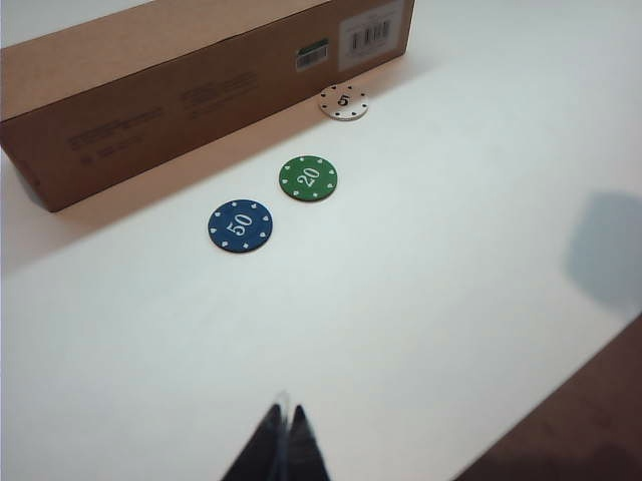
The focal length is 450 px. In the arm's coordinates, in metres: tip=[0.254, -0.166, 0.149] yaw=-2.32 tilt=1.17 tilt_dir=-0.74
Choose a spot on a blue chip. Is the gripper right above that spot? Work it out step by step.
Blue chip: pixel (239, 225)
Spot straight below the gripper: below the image
Error right in the image: about -0.048 m
Error up in the image: about 0.146 m
Image right, in the arm's axes = (cos(yaw), sin(yaw)) = (cos(-2.32), sin(-2.32)) = (-0.681, -0.732)
Image up, in the arm's axes = (-sin(yaw), cos(yaw)) = (0.732, -0.681)
Move = error right * image right + error up * image up = -0.048 * (-0.681, -0.732) + 0.146 * (0.732, -0.681) = (0.140, -0.064) m
New position = tip + move = (0.254, -0.166) + (0.140, -0.064) = (0.394, -0.230) m
Distance to move = sqrt(0.140^2 + (-0.064)^2) = 0.154 m
Lined up (within 0.02 m)? 0.154 >= 0.02, so no
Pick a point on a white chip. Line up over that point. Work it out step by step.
White chip: pixel (343, 100)
Spot straight below the gripper: below the image
Error right in the image: about 0.015 m
Error up in the image: about 0.265 m
Image right, in the arm's axes = (cos(yaw), sin(yaw)) = (cos(-2.32), sin(-2.32)) = (-0.681, -0.732)
Image up, in the arm's axes = (-sin(yaw), cos(yaw)) = (0.732, -0.681)
Move = error right * image right + error up * image up = 0.015 * (-0.681, -0.732) + 0.265 * (0.732, -0.681) = (0.184, -0.191) m
New position = tip + move = (0.254, -0.166) + (0.184, -0.191) = (0.438, -0.357) m
Distance to move = sqrt(0.184^2 + (-0.191)^2) = 0.265 m
Lined up before the move (within 0.02 m)? 0.265 >= 0.02, so no
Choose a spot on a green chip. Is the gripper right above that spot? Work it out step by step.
Green chip: pixel (308, 177)
Spot straight below the gripper: below the image
Error right in the image: about -0.008 m
Error up in the image: about 0.188 m
Image right, in the arm's axes = (cos(yaw), sin(yaw)) = (cos(-2.32), sin(-2.32)) = (-0.681, -0.732)
Image up, in the arm's axes = (-sin(yaw), cos(yaw)) = (0.732, -0.681)
Move = error right * image right + error up * image up = -0.008 * (-0.681, -0.732) + 0.188 * (0.732, -0.681) = (0.143, -0.122) m
New position = tip + move = (0.254, -0.166) + (0.143, -0.122) = (0.397, -0.288) m
Distance to move = sqrt(0.143^2 + (-0.122)^2) = 0.188 m
Lined up (within 0.02 m)? 0.188 >= 0.02, so no
